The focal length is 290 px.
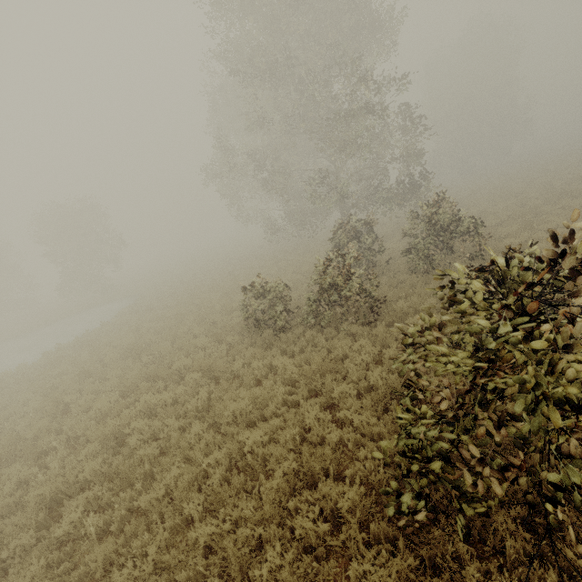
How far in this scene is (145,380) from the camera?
10.7 m

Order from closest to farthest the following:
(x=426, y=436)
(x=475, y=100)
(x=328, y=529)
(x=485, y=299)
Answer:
(x=426, y=436) < (x=485, y=299) < (x=328, y=529) < (x=475, y=100)

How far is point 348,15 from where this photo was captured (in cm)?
1603

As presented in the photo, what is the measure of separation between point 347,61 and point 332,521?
1756 cm

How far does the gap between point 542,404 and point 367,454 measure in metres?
3.77

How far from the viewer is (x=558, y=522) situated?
3.58 meters

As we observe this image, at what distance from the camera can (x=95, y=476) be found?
6.69 m

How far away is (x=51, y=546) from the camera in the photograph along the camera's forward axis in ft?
17.2

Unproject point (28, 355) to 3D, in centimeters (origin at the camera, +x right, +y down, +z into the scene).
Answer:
(-1881, 460, 2086)

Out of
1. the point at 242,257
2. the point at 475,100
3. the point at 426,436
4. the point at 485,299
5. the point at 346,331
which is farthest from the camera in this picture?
the point at 475,100

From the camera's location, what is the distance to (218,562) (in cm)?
406

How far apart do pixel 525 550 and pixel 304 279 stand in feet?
44.8

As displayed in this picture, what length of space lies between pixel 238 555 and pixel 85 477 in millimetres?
4934

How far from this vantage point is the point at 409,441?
11.1 ft

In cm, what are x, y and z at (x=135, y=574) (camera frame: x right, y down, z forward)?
(-225, 411, 422)

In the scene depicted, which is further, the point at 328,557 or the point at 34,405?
the point at 34,405

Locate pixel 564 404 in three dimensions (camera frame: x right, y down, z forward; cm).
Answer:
(189, 78, 201)

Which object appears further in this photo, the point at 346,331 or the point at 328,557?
the point at 346,331

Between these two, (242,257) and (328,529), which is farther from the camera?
(242,257)

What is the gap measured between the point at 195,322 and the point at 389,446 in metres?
12.6
